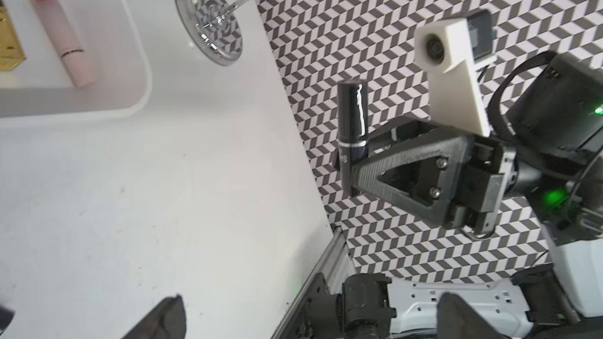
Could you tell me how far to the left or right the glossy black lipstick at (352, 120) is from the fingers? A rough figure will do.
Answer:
4 centimetres right
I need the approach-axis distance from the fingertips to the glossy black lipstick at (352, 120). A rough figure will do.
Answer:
11 centimetres
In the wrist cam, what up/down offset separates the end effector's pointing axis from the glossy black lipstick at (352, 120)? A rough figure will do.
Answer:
1 centimetre up
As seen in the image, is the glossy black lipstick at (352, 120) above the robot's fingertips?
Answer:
yes
